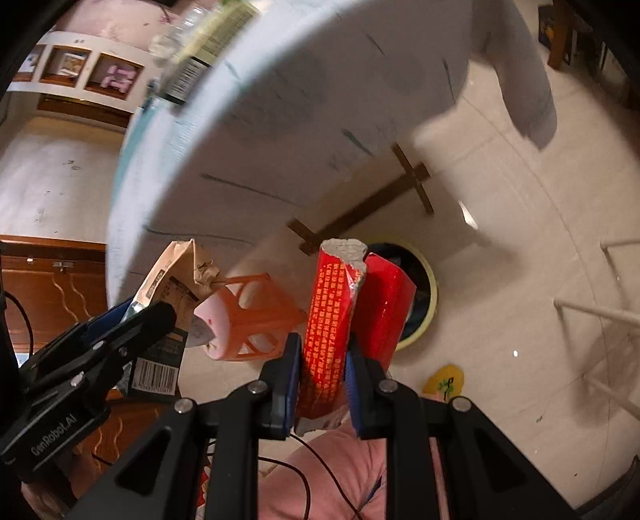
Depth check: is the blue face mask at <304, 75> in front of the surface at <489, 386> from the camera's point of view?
This image doesn't seem to have a blue face mask in it.

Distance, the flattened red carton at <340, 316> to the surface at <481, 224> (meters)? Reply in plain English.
roughly 0.661m

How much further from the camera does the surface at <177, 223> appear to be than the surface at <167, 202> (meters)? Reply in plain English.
About 0.028m further away.

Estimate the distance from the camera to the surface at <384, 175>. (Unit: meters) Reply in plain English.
About 0.745m.

